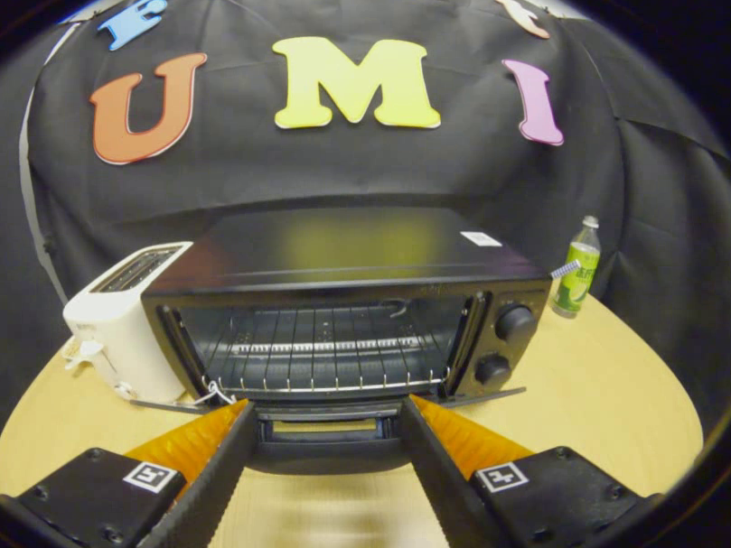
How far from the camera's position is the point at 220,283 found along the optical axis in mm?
189

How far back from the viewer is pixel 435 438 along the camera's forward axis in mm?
99

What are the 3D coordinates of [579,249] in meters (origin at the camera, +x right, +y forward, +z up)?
(0.361, 0.401, 0.057)

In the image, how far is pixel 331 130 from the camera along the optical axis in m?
0.525

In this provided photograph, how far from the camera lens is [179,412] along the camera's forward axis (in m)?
0.260

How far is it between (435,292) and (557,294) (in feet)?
1.331

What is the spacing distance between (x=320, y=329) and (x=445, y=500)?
11.90 inches

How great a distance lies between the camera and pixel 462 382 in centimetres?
25.4

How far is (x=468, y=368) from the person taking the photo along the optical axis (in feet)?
0.802

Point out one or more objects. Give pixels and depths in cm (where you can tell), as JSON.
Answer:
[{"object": "green bottle", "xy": [582, 276], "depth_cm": 40.9}, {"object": "oven", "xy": [343, 261], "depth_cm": 22.2}, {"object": "white toaster", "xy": [122, 324], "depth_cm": 20.2}, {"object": "table", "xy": [596, 395]}, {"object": "wire rack", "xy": [322, 360]}]

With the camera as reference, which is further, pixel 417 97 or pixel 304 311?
pixel 417 97

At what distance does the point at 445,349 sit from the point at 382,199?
40.1cm

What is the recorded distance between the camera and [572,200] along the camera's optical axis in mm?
667

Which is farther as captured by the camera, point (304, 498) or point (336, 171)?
point (336, 171)

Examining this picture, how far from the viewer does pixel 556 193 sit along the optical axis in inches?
25.54

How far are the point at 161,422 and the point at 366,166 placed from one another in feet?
1.942

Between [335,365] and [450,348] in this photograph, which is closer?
[450,348]

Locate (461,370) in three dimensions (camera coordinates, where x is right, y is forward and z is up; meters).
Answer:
(0.092, 0.253, -0.100)
